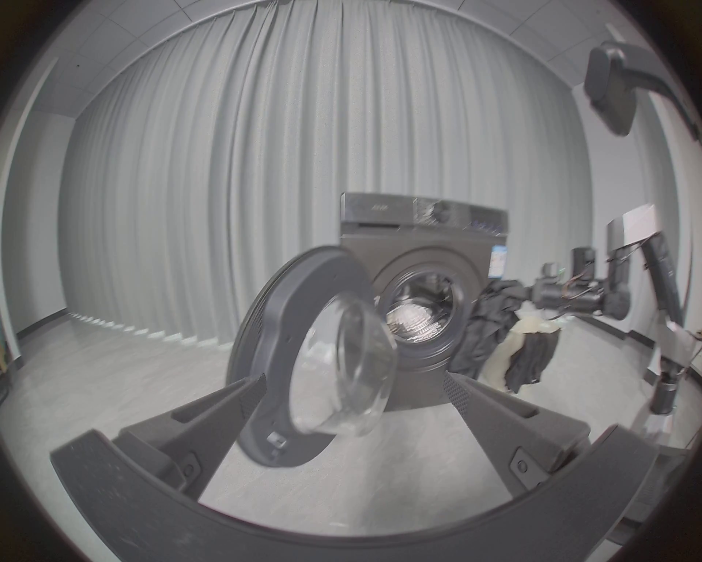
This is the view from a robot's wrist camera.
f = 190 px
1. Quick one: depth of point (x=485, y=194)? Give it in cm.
~103.9cm
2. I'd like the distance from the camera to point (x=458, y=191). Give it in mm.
~1026mm
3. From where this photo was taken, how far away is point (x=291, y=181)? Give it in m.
~0.947m
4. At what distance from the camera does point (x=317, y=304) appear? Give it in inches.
~10.9in
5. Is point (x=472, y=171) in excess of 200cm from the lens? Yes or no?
no
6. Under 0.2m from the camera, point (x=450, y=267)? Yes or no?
no
